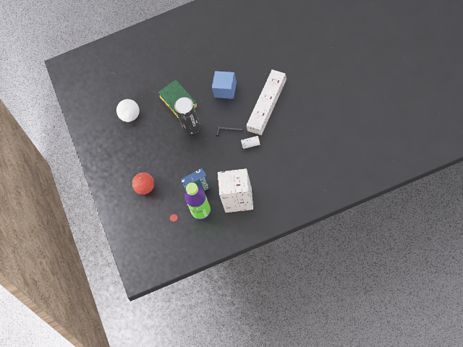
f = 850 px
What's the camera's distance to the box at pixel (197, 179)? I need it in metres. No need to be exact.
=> The camera is 2.3 m from the box at pixel (197, 179).
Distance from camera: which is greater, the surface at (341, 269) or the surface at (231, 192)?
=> The surface at (341, 269), by depth.
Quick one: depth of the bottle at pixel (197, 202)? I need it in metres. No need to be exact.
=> The bottle at pixel (197, 202) sits about 2.3 m away.
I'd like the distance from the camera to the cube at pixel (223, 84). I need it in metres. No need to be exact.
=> Looks like 2.5 m.
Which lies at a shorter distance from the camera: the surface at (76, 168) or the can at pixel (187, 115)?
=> It looks like the can at pixel (187, 115) is nearer.
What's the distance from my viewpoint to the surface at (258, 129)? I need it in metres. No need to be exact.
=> Depth: 2.4 m.
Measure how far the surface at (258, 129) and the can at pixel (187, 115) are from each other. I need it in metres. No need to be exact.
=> Approximately 0.2 m.
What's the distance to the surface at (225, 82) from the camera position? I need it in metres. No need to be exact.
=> That's 2.5 m.
